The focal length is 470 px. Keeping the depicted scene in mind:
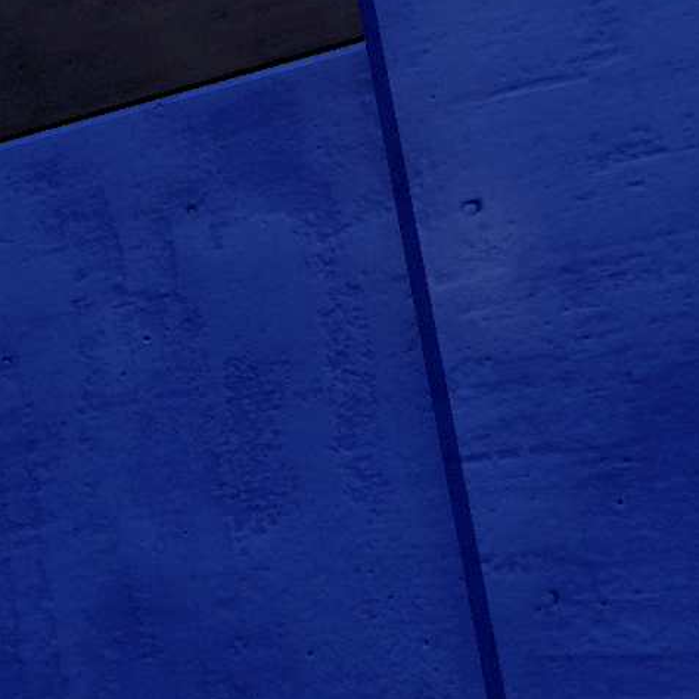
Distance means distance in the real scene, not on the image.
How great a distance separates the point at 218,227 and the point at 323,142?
556mm

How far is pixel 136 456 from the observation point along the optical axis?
2.03 meters

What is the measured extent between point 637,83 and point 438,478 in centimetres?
139

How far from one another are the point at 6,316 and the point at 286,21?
1769 millimetres

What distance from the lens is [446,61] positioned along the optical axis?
1.26m

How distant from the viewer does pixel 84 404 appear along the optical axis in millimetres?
2087

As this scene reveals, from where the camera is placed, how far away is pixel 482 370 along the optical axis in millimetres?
1246

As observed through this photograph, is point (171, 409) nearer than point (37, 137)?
Yes

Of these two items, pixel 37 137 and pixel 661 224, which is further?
pixel 37 137

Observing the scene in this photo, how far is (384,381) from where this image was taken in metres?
1.81

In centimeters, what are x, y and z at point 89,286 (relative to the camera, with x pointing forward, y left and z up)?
(209, 112, 28)

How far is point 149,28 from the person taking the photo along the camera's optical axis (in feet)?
6.67

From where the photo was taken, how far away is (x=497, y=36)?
1232 millimetres

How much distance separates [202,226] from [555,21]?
1455 mm

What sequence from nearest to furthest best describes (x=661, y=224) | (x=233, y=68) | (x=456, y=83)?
(x=661, y=224)
(x=456, y=83)
(x=233, y=68)

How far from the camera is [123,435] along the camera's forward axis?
2048 millimetres

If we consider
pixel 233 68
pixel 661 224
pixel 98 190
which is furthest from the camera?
pixel 98 190

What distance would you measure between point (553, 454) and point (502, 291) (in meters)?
0.44

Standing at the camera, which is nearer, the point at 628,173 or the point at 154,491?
the point at 628,173

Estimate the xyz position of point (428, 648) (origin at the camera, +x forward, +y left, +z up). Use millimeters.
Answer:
(1775, -291, -1069)

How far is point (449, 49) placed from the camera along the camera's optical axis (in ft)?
4.14

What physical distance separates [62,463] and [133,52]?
1808 millimetres

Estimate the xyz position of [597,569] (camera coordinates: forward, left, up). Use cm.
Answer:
(119, -62, -55)
